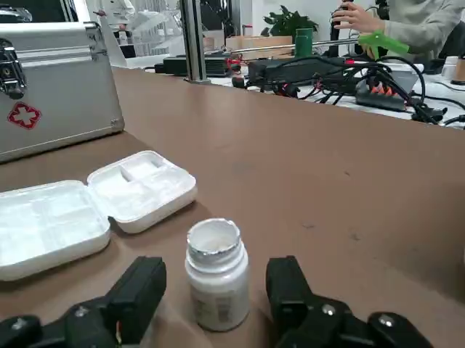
How much jaw opening does the bottle require? Reply in plain English.
Approximately 3.0 cm.
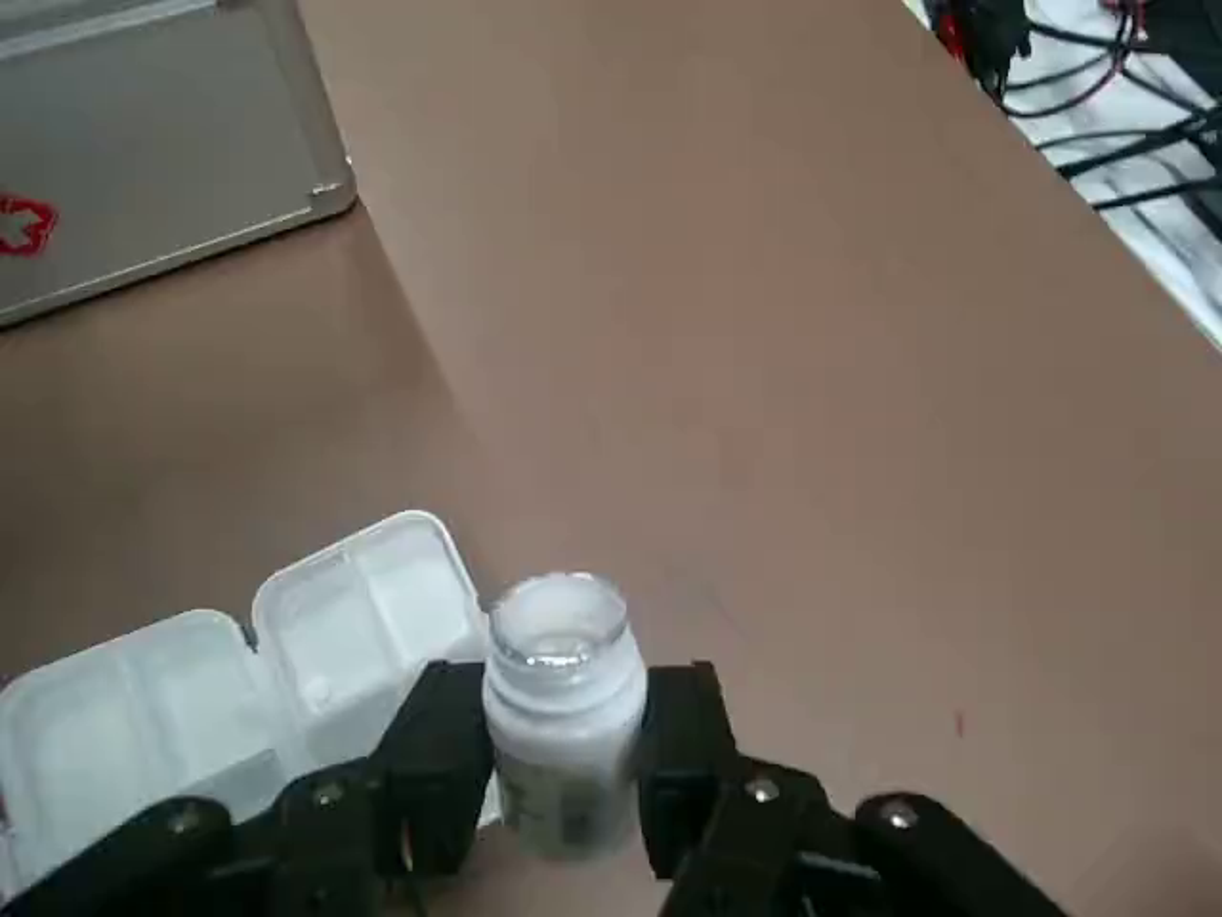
How much jaw opening does the uncapped bottle require? Reply in plain English.
Approximately 2.6 cm.
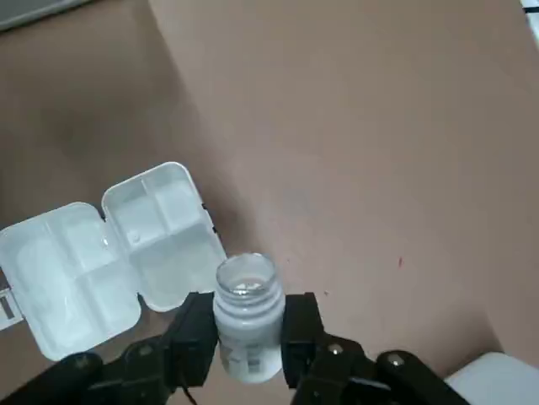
How much jaw opening does the uncapped white medicine bottle require? Reply in plain English.
Approximately 2.5 cm.
